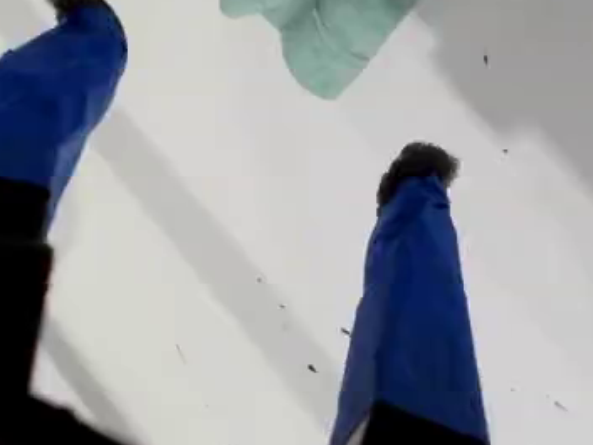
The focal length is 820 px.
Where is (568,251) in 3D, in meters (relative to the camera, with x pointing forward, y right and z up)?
(0.214, 0.073, -0.008)

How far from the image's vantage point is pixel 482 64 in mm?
210

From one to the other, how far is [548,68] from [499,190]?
3.9 centimetres

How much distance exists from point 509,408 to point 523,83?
0.105 metres

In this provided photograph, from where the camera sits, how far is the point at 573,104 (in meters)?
0.197

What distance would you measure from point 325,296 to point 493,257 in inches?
3.18

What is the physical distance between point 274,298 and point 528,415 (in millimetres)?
111

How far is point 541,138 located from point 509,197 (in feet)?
0.069

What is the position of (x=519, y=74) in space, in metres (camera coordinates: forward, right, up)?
(0.203, 0.056, 0.037)

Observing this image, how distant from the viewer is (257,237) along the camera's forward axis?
30.9 cm

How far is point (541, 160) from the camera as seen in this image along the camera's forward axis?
0.687 feet

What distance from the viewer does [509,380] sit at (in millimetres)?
247

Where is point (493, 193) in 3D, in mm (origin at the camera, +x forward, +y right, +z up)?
(224, 54, 8)

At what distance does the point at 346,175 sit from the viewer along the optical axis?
263 millimetres

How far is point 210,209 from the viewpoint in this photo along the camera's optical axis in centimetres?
32.0

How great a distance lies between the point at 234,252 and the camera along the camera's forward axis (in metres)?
0.322

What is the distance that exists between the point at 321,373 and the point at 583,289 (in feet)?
0.422

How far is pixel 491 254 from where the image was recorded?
0.766ft
